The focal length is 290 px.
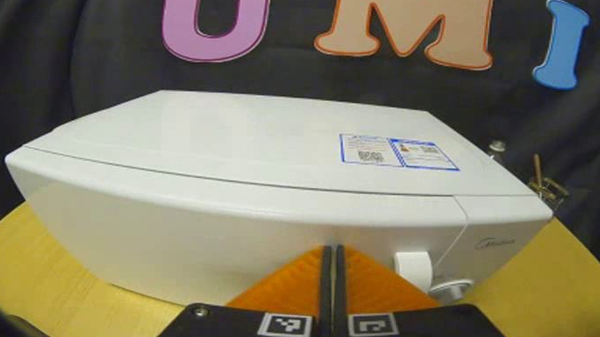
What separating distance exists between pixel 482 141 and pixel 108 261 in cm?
69.5

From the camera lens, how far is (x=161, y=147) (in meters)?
0.182

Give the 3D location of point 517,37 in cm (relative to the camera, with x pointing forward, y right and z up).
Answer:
(38.2, 42.8, 29.3)

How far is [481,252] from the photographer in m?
0.154

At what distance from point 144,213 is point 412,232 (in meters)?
0.148

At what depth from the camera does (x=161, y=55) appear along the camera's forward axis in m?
0.549

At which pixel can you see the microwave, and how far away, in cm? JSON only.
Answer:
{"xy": [261, 196], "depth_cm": 14.4}

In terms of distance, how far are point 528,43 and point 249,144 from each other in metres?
0.586

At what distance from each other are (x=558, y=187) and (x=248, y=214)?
2.082 feet

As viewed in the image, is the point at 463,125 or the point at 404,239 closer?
the point at 404,239

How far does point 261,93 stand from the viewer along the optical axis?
0.558m

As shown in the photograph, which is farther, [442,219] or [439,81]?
[439,81]

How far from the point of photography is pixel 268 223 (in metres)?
0.137

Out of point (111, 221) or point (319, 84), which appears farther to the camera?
point (319, 84)

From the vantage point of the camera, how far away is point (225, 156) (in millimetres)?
179

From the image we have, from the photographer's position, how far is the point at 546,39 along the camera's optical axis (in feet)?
1.173

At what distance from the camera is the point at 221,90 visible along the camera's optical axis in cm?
56.8

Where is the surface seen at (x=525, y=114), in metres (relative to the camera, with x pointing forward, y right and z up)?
(0.474, 0.499, 0.128)
